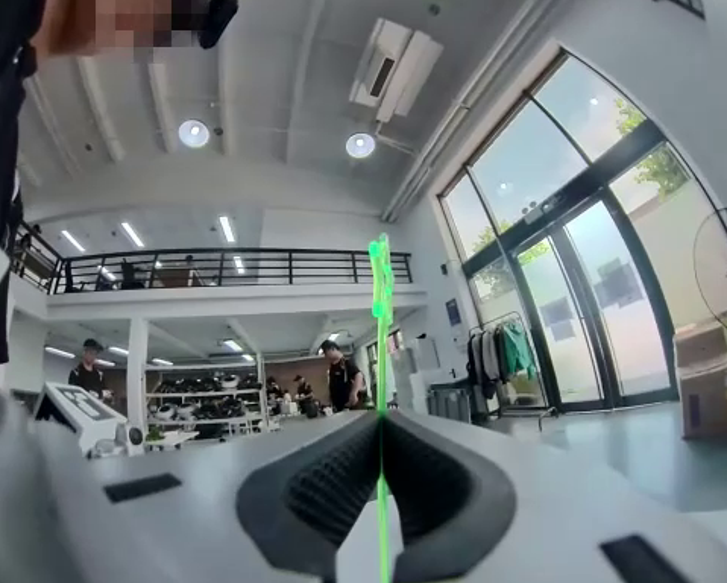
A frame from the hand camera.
point column 236, row 375 rearward offset from point column 522, row 434	137 cm
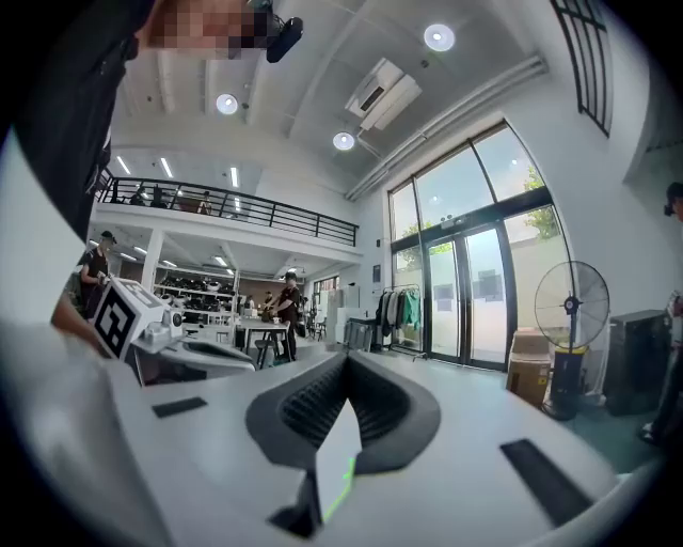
point column 376, row 248 rearward offset from point column 408, row 339	82 cm
